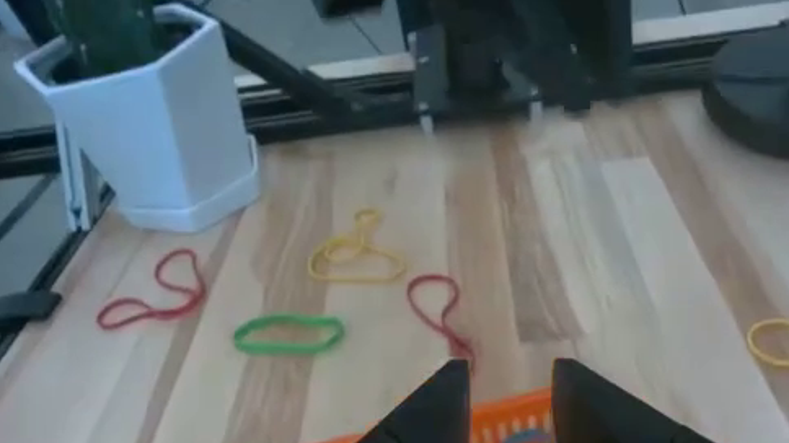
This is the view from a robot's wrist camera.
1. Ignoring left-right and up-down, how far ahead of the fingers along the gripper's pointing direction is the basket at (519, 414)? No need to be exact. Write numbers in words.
Eleven centimetres.
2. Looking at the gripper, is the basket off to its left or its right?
Right.
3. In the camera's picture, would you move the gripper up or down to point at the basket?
Down.
